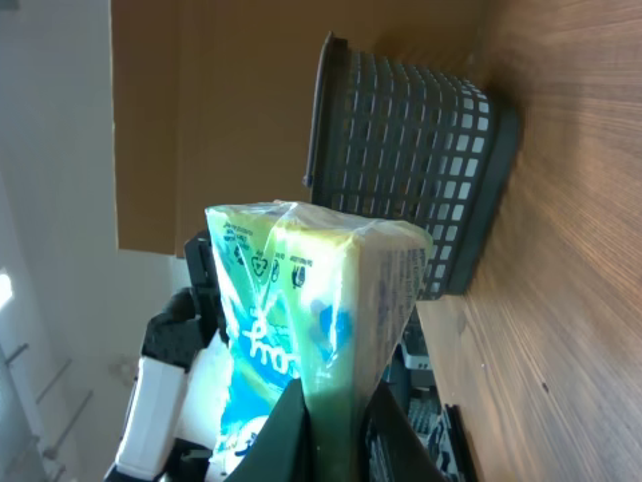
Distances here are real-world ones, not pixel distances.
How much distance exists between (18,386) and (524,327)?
3.138m

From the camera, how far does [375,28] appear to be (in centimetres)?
85.6

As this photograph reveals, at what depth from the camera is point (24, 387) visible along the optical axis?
9.039 ft

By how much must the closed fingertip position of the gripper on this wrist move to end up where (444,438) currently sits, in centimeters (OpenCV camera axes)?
(18.4, 26.5, 55.4)

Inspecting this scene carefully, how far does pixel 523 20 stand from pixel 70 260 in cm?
278.0

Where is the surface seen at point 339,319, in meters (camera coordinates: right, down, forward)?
(0.003, 0.013, 0.074)

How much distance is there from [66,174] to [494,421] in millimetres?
2615

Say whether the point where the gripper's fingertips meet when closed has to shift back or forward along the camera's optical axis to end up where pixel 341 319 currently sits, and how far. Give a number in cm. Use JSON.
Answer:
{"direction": "back", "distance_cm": 2.1}

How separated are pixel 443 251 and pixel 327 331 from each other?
62.8 cm

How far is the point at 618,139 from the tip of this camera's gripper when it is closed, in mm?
395

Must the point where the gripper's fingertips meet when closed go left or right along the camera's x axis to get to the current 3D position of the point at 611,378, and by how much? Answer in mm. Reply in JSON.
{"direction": "right", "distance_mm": 232}

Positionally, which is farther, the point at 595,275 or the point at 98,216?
the point at 98,216

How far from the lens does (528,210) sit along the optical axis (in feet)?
1.707

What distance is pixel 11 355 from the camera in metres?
2.657

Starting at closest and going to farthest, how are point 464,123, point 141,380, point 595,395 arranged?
point 595,395 → point 141,380 → point 464,123

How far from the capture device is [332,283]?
0.241 ft

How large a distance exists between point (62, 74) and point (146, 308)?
1400 mm

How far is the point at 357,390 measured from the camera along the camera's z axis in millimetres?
75

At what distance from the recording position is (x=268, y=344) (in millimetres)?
101

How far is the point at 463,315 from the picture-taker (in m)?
0.711

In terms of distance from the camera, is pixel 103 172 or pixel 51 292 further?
pixel 51 292

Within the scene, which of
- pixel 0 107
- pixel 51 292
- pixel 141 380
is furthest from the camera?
pixel 51 292

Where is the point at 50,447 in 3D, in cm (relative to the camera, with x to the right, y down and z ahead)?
(-184.7, 141.2, 302.1)

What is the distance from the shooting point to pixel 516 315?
1.703 feet

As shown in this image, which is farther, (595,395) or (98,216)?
(98,216)

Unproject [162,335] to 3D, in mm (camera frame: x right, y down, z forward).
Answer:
(-166, 99, 463)

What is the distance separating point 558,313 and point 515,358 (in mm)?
105
